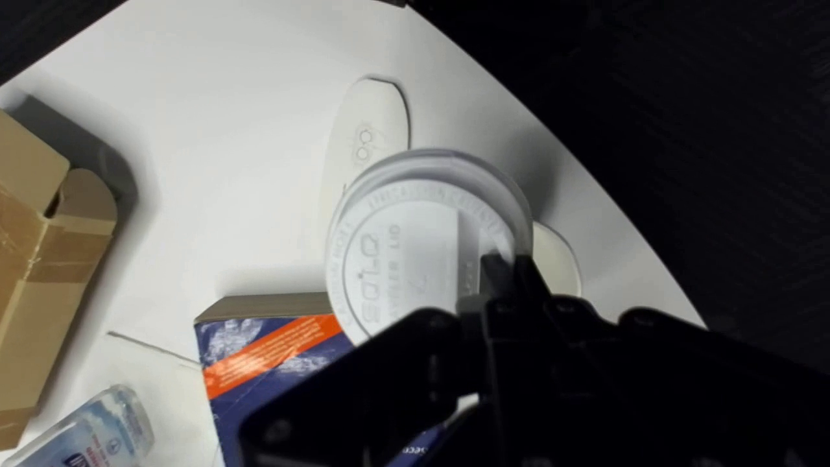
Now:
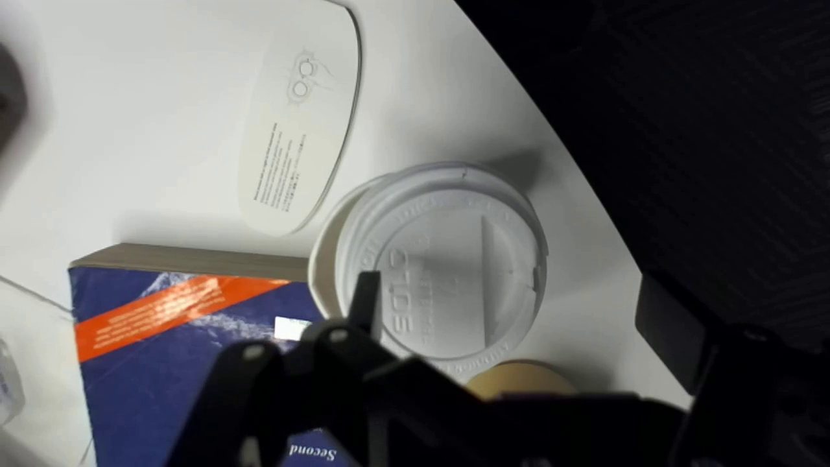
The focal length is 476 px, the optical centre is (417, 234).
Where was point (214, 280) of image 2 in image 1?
[313, 319]
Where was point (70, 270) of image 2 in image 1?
[195, 325]
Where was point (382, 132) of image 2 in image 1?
hidden
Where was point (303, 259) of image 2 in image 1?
hidden
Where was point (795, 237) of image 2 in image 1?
[813, 199]
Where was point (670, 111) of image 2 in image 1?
[673, 95]
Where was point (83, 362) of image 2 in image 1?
[212, 399]
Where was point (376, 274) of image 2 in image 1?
moved
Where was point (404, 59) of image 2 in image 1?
[444, 118]
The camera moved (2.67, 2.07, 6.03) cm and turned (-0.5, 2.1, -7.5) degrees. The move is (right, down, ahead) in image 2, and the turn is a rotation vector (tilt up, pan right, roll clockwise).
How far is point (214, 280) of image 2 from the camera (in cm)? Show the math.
In image 1: (313, 319)
Lens distortion: small
With the camera's turn undone = (313, 319) rotated by (0.5, -2.1, 7.5) degrees = (285, 300)
Disparity in x = 285 − 214 = 71 px
Pixels from centre = 285 − 417 = -132 px
Depth = (focal length × move right − pixels from centre × move ahead) / disparity = (476 × 2.67 − (-132) × 6.03) / 71 = (1270.92 − (-795.96)) / 71 = 2066.88 / 71 = 29.1 cm
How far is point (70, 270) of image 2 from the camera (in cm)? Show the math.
In image 1: (195, 325)
Lens distortion: small
With the camera's turn undone = (195, 325) rotated by (0.5, -2.1, 7.5) degrees = (164, 291)
Disparity in x = 164 − 70 = 94 px
Pixels from centre = 164 − 417 = -253 px
Depth = (focal length × move right − pixels from centre × move ahead) / disparity = (476 × 2.67 − (-253) × 6.03) / 94 = (1270.92 − (-1525.59)) / 94 = 2796.51 / 94 = 29.8 cm
